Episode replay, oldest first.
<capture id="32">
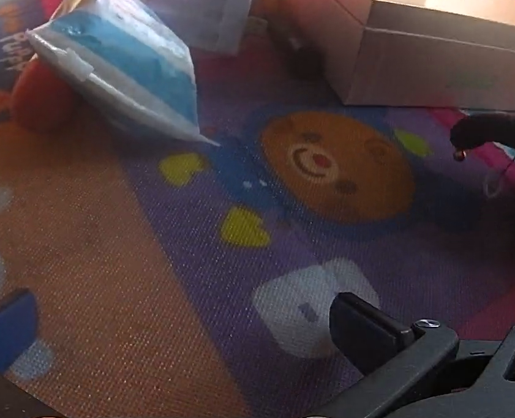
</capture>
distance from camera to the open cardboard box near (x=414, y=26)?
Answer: About 23.7 centimetres from the camera.
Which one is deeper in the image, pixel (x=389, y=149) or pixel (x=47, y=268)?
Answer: I think pixel (x=389, y=149).
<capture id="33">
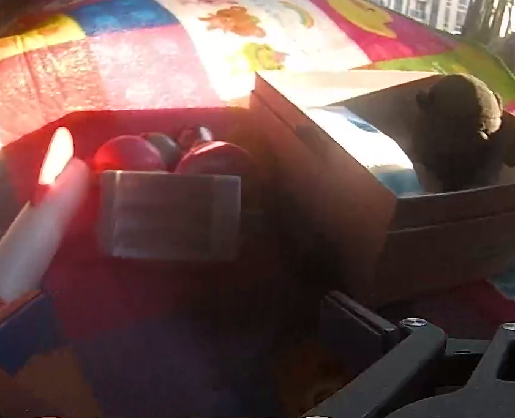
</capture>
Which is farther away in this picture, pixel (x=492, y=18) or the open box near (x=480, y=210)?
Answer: Pixel (x=492, y=18).
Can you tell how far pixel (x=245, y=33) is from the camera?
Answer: That's 45.6 centimetres.
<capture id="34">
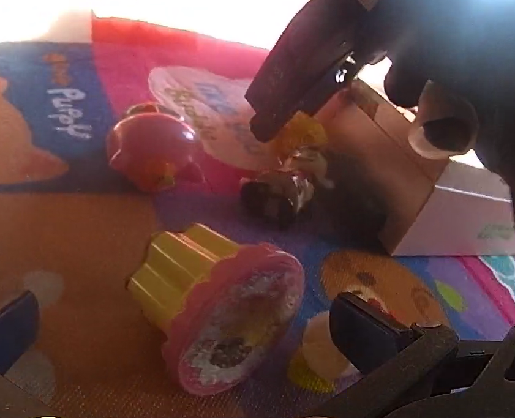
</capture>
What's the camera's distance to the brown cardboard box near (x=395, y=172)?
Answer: Depth: 26.5 centimetres.
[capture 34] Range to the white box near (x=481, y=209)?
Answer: Roughly 26.8 centimetres.
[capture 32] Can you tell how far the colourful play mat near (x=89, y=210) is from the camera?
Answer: Estimated at 18.3 centimetres.
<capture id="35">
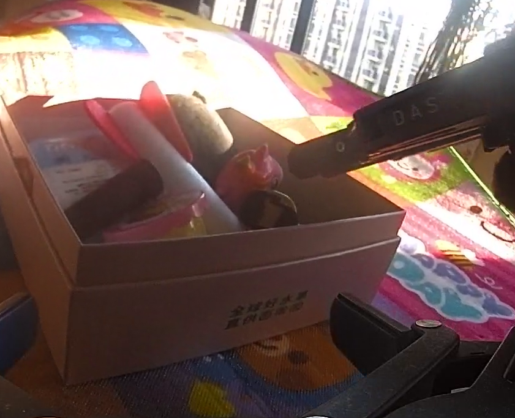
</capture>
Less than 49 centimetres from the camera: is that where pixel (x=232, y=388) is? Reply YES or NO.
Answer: YES
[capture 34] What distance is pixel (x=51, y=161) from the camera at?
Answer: Somewhere near 22.1 centimetres.
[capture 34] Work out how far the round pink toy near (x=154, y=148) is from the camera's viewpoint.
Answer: It's 21.3 centimetres away.
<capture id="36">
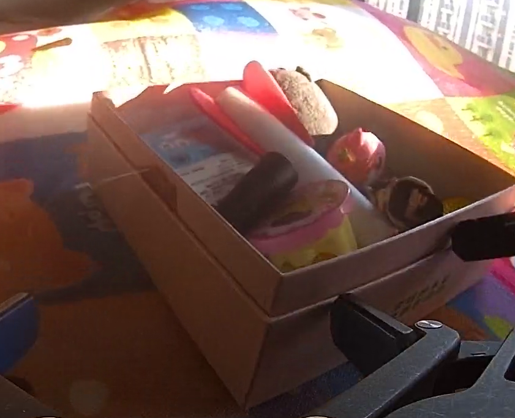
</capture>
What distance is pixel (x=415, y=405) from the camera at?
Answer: The camera is 6.9 centimetres from pixel (x=415, y=405).
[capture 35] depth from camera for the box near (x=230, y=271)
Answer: Estimated at 18.5 centimetres.
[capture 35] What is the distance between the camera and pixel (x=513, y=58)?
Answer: About 13.1 centimetres.
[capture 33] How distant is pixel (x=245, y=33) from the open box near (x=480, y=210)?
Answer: Estimated: 32.5 centimetres.
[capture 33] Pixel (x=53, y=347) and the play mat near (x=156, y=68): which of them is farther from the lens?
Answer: I'd go with the play mat near (x=156, y=68).
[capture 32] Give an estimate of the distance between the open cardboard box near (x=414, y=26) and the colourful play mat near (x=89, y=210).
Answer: Straight line: 20.0 centimetres.
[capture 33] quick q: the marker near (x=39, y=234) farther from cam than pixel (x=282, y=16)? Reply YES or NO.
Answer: NO
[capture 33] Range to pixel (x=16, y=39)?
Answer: Estimated at 35.6 centimetres.
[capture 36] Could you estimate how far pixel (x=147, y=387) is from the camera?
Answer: Approximately 17.3 centimetres.
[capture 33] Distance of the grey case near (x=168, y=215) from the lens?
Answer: About 24.3 centimetres.
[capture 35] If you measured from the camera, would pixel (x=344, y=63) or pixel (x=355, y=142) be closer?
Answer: It's pixel (x=355, y=142).
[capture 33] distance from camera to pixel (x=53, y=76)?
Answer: About 35.0 centimetres.
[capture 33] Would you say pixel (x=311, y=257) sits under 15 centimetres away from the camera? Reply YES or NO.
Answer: NO
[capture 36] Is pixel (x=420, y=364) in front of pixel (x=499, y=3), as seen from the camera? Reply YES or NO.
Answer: YES
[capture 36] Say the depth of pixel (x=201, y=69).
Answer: 41.6 centimetres or so.
